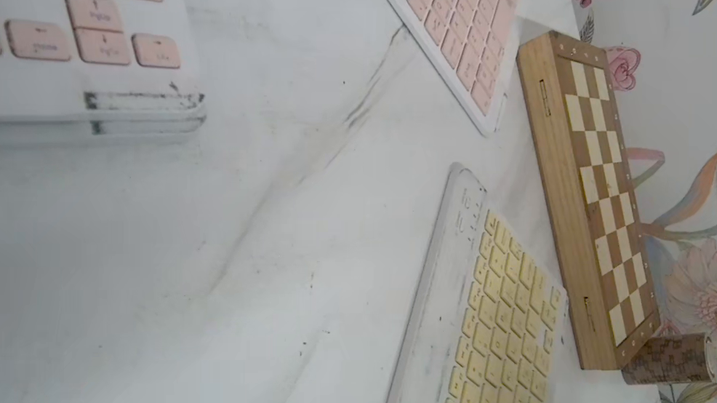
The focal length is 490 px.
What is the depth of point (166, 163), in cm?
16.7
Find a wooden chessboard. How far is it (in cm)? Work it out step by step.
Pixel: (572, 113)
Opposite edges: (555, 32), (625, 363)
Size in the image = sqrt((625 - 555)^2 + (363 - 32)^2) = 338 px
Actual size: about 23.8 cm
Distance = focal length * actual size / size in the image = 490 * 23.8 / 338 = 34.5 cm
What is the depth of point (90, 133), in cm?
15.0
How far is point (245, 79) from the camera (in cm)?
19.4
